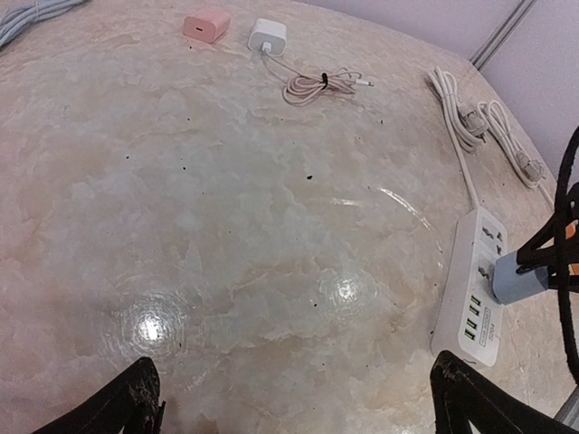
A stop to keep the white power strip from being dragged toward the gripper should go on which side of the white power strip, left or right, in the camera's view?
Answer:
left
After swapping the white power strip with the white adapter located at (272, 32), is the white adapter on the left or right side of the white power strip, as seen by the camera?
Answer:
right
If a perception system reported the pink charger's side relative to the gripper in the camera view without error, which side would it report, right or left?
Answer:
left
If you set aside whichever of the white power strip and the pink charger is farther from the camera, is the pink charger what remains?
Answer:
no
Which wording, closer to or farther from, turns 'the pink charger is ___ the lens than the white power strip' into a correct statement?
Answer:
farther from
